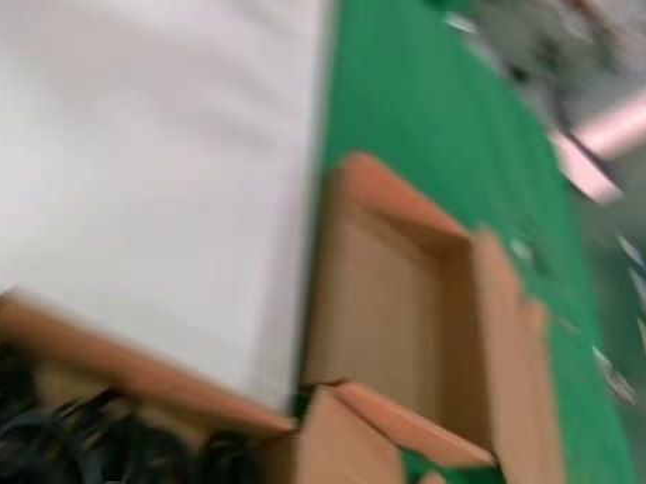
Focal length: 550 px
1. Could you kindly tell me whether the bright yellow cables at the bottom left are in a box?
They're in a box, but they're black.
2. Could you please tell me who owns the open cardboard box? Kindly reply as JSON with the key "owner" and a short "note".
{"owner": null, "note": "The photo can't show who owns the box."}
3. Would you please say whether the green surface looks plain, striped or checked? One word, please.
Plain
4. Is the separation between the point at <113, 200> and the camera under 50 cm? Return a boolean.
True
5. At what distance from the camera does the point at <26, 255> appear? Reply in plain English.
31.3 cm, roughly.
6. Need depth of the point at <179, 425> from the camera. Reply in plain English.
Maybe 31.9 cm.
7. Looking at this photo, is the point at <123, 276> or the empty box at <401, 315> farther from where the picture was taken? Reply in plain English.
The empty box at <401, 315> is the farther one.
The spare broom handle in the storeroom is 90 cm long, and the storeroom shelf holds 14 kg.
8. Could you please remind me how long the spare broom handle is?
The spare broom handle is 90 cm long.
